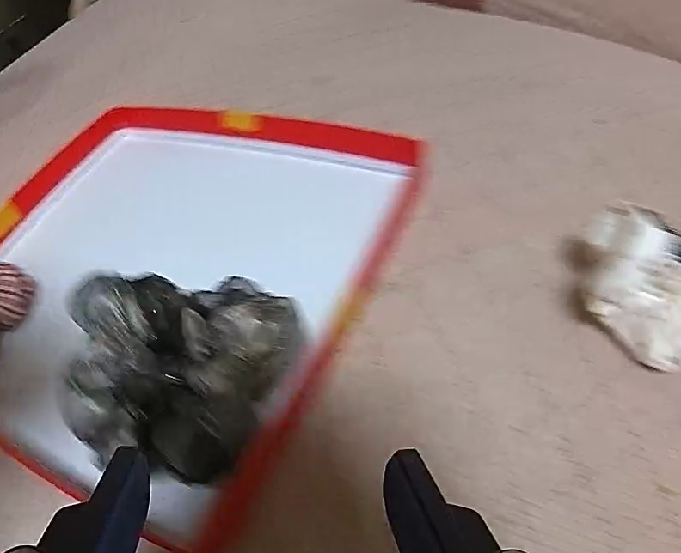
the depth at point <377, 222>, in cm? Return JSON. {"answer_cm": 30.0}
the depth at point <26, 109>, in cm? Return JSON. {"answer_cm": 51.0}
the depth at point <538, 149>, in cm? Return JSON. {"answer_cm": 34.5}
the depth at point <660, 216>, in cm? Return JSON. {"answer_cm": 29.2}
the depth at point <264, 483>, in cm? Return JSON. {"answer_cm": 20.6}
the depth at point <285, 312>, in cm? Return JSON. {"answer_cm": 21.7}
